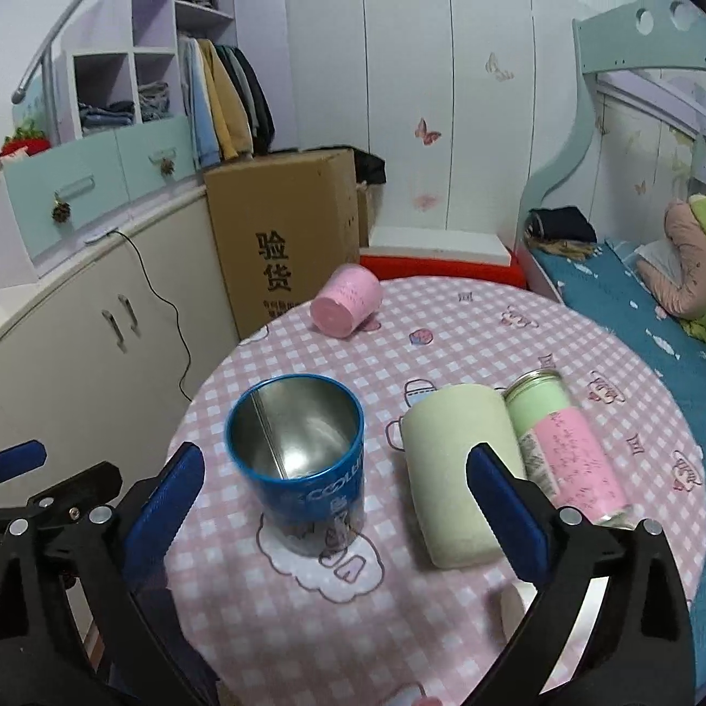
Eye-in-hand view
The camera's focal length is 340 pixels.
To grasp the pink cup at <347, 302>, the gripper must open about 6 cm.
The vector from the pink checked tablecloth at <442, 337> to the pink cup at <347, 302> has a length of 12 cm.
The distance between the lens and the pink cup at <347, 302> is 36 cm.
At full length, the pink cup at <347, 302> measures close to 9 cm.
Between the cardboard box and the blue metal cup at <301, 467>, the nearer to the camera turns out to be the blue metal cup.
